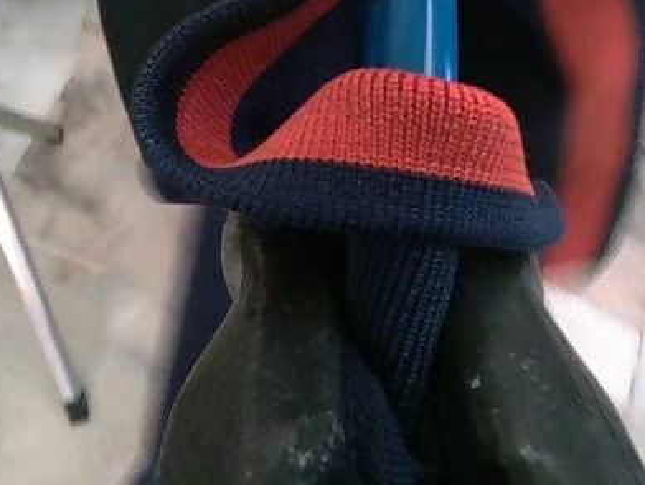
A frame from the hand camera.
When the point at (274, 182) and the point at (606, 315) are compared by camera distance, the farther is the point at (606, 315).
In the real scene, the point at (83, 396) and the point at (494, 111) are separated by 82 cm, point to point.
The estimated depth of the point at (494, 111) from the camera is 7 cm.
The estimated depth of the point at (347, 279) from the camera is 7 cm.
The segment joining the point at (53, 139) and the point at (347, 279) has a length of 104 cm.
